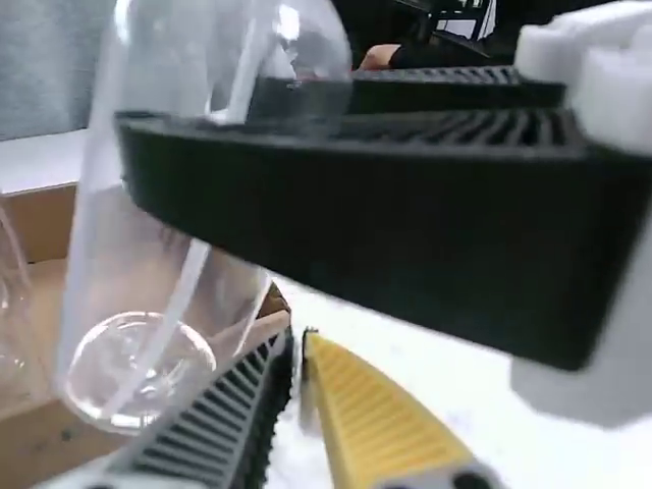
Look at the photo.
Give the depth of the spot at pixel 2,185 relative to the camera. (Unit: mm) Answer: Somewhere near 395 millimeters.
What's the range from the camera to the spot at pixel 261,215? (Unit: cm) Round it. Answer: Looks like 7 centimeters.
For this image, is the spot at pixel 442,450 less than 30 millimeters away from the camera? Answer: No.
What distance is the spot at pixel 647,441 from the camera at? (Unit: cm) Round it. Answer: Around 24 centimeters.
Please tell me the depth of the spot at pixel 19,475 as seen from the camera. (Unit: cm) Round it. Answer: That's 21 centimeters.
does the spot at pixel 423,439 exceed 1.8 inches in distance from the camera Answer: Yes.
